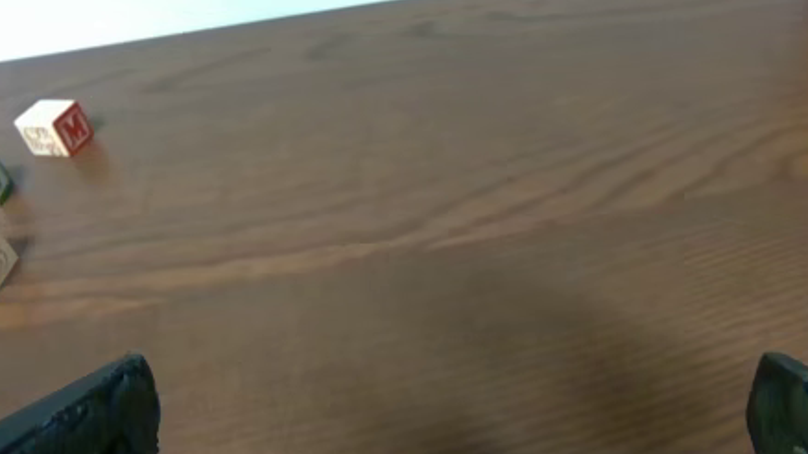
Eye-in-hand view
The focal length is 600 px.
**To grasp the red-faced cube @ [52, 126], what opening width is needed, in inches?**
1.6 in

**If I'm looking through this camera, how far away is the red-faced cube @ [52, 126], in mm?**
407 mm

